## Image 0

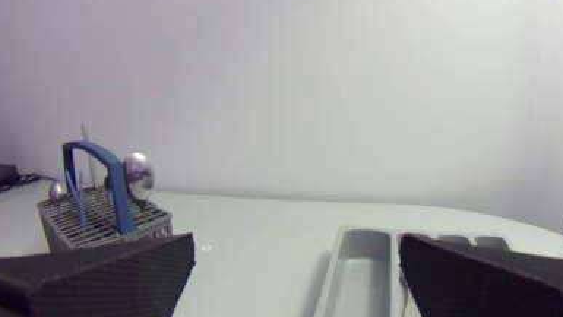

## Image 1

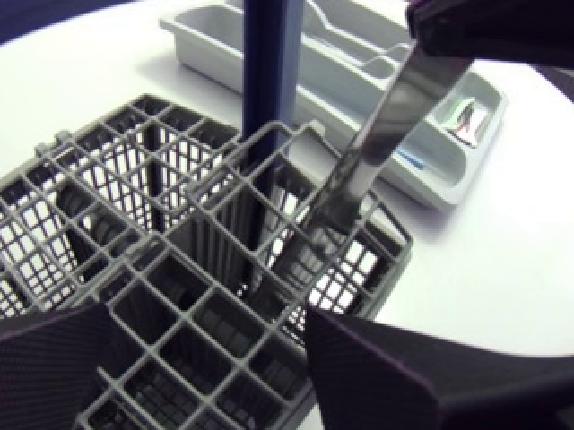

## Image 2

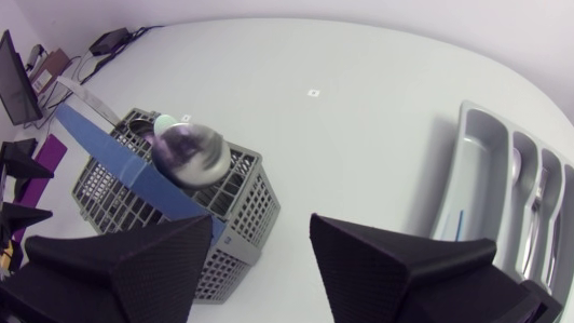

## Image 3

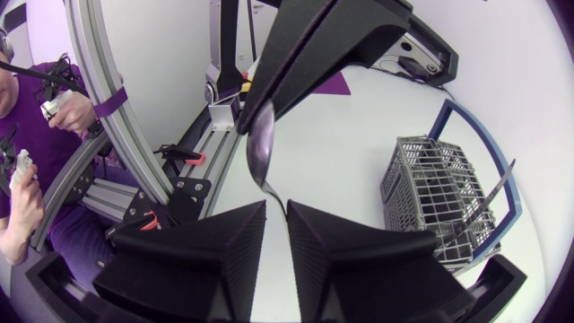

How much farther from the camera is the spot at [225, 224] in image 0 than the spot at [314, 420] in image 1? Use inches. 18
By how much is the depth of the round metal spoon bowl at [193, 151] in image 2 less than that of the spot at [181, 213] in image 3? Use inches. 6
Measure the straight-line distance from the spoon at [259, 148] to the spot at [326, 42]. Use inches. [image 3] 2
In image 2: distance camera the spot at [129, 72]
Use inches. 24
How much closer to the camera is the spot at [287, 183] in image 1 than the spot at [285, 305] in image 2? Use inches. 3
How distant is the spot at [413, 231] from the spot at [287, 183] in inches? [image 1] 8
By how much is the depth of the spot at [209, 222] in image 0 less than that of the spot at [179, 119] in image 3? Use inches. 42
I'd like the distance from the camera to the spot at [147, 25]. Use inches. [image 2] 30
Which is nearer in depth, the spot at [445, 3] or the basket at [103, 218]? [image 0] basket at [103, 218]
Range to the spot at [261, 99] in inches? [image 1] 6
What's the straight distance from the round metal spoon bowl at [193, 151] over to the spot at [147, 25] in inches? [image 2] 39
